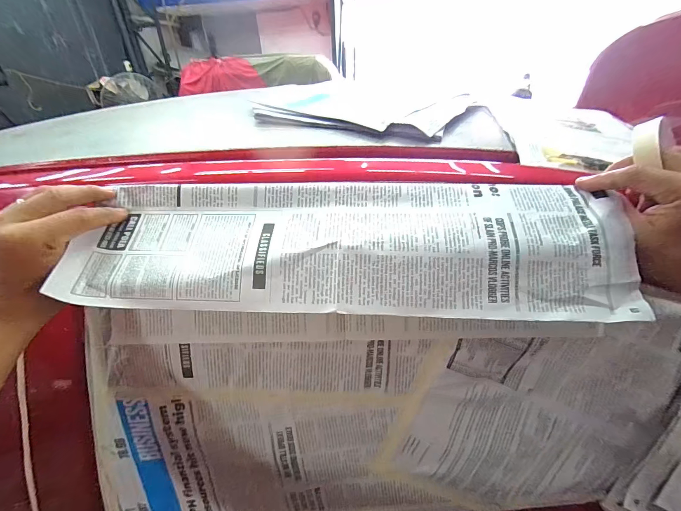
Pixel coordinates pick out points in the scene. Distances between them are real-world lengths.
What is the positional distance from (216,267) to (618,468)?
490mm

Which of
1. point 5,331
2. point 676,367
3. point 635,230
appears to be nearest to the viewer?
point 5,331

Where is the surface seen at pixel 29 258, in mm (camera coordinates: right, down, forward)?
(-254, 2, 257)

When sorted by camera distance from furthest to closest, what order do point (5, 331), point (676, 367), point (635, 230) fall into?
point (676, 367), point (635, 230), point (5, 331)

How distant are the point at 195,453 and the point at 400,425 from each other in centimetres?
25.0

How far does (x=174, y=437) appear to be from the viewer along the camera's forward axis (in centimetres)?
37.5

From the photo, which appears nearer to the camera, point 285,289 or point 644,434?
point 285,289

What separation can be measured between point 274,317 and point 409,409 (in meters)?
0.19

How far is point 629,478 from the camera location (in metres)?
0.35

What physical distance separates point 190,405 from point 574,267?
16.80 inches

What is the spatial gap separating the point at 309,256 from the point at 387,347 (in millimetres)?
144

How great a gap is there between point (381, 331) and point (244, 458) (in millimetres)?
235

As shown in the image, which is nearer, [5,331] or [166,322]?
[5,331]

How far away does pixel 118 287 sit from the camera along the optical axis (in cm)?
28.6

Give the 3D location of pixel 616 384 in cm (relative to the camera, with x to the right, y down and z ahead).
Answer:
(30.5, 14.3, 34.7)

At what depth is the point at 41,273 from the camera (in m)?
0.27

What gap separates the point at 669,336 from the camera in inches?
13.40

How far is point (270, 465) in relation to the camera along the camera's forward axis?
0.38m

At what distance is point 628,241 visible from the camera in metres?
0.29

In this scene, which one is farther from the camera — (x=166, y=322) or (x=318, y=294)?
(x=166, y=322)

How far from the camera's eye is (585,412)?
0.35 m

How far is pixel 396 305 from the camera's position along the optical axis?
0.28 metres

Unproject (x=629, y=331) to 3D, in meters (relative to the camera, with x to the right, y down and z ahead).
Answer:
(0.310, 0.082, 0.337)
